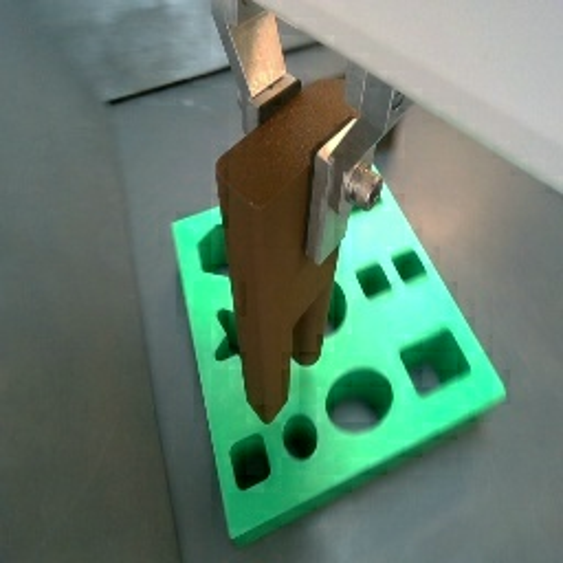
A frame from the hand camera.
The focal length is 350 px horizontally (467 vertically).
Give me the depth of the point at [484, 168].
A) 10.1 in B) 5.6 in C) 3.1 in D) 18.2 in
D

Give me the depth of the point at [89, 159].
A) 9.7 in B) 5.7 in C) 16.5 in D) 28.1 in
C

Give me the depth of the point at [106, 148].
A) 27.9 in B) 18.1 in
B

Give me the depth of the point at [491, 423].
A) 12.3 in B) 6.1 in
A

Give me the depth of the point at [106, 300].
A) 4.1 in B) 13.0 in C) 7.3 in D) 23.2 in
B

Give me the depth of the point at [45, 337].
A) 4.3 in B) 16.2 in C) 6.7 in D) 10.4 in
D

